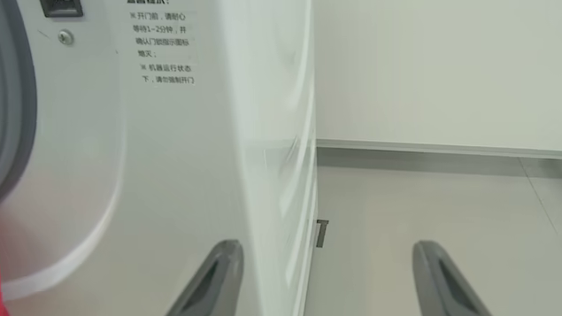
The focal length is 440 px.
The estimated depth of the spot at pixel (478, 261) from the camera is 28.1 inches.
The spot at pixel (371, 105) has a depth from the camera of 35.2 inches.
Along the camera's viewing axis, the spot at pixel (445, 275) is 3.9 inches out.
Out of the spot at pixel (433, 288) and the spot at pixel (367, 173), the one further from the camera is the spot at pixel (367, 173).
The estimated depth of the spot at pixel (173, 71) from the camera is 9.9 inches.
The spot at pixel (367, 210) is at a depth of 34.0 inches.
Measured point to point, the spot at pixel (367, 173) and the spot at pixel (445, 275) are 35.8 inches apart.
